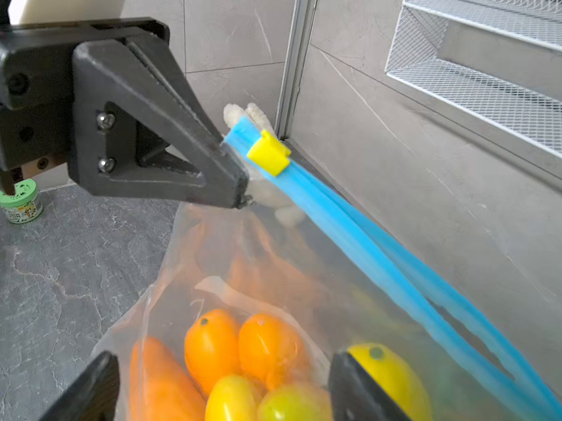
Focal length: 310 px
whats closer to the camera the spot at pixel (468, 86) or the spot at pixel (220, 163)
the spot at pixel (220, 163)
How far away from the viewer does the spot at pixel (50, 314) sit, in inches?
around 16.3 inches
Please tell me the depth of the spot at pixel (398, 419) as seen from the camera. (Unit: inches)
around 2.9 inches
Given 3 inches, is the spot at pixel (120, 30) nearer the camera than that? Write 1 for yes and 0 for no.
0
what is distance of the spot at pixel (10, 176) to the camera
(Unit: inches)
around 4.5 inches
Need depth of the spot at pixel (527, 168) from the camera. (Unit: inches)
around 18.2 inches
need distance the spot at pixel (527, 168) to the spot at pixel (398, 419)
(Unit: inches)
around 19.5 inches
